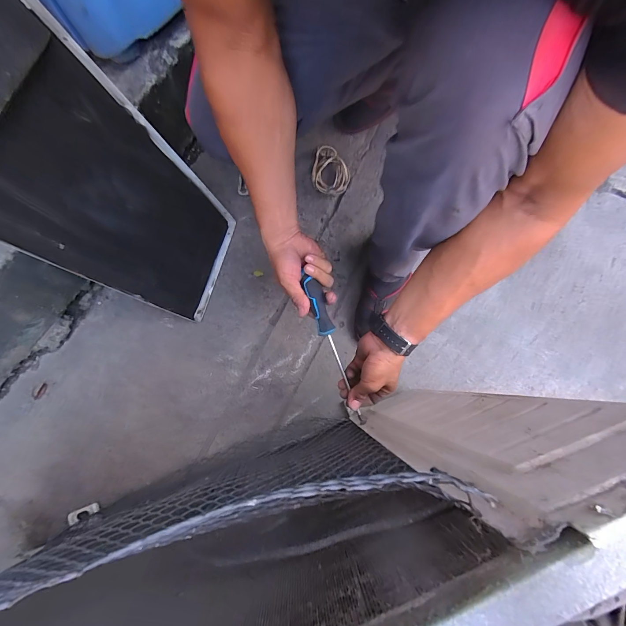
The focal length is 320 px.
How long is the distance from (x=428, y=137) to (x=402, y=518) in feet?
0.908

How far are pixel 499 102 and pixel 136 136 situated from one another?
486mm

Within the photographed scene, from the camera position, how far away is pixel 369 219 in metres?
0.716

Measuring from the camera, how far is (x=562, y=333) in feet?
2.208

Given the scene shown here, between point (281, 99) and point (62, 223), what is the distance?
31.6 cm

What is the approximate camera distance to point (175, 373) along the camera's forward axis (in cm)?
65.0

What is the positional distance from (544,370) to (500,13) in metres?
0.675

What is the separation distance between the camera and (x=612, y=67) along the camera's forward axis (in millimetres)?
203

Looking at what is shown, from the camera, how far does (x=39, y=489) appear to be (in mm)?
605

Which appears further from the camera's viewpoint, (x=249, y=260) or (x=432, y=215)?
(x=249, y=260)

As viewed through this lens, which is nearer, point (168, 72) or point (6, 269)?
point (6, 269)

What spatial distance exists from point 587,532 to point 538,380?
0.656m

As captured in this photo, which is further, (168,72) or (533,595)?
(168,72)

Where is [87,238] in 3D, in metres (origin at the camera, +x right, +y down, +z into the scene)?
(-0.309, -0.102, 0.441)

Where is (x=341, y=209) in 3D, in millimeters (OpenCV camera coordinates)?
(65, -232, 723)

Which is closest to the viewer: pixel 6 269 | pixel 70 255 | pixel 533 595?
pixel 533 595

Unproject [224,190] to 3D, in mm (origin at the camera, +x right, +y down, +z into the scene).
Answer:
(-200, -277, 730)

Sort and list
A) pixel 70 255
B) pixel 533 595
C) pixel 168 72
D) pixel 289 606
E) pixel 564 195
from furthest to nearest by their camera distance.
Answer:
pixel 168 72, pixel 70 255, pixel 564 195, pixel 289 606, pixel 533 595

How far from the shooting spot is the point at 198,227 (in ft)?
2.060

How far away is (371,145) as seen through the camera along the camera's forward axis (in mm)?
715

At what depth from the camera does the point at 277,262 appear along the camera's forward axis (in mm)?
488

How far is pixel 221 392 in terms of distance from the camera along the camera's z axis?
0.656m

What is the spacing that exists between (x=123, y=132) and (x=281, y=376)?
1.589ft
